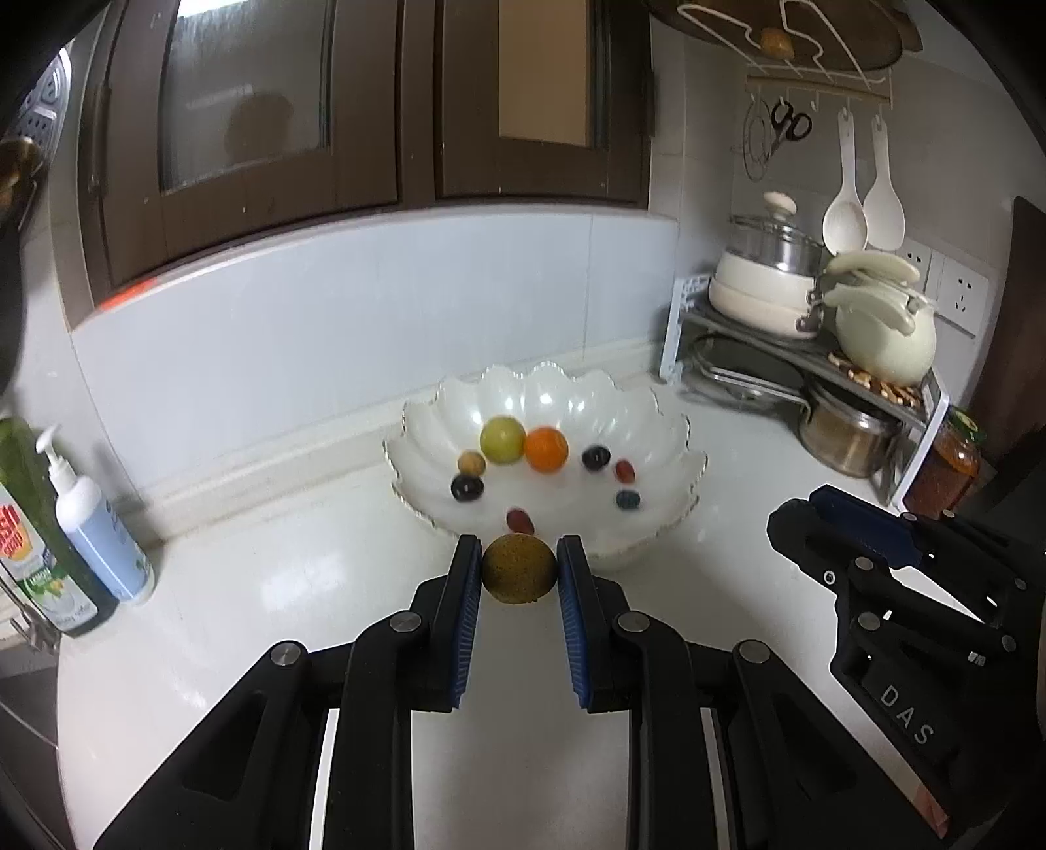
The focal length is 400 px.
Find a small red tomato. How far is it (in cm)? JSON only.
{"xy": [622, 470], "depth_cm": 39.3}
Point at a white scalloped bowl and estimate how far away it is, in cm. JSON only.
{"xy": [572, 500], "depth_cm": 37.8}
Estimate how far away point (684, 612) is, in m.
0.280
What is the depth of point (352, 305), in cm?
34.7
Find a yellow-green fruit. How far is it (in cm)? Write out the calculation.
Position in the image: (521, 567)
Edge pixels: (519, 533), (519, 603)
Size in the image = 603 - 533 = 70 px
Actual size ≈ 2.1 cm
Depth = focal length * actual size / size in the image = 400 * 2.1 / 70 = 12.0 cm
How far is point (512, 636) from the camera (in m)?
0.270
